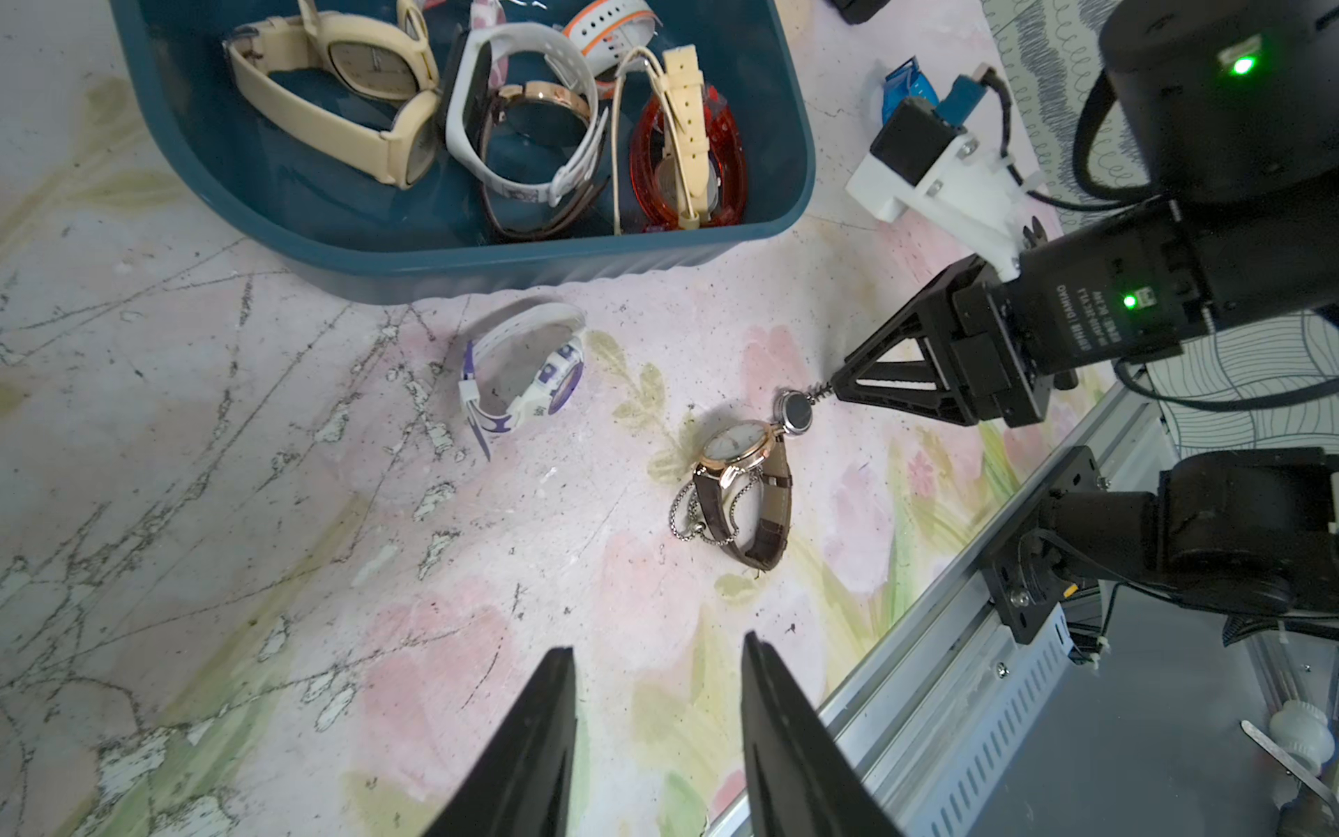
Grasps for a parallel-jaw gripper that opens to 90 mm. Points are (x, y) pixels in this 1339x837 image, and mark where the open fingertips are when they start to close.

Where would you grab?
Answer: [[712, 565], [768, 416]]

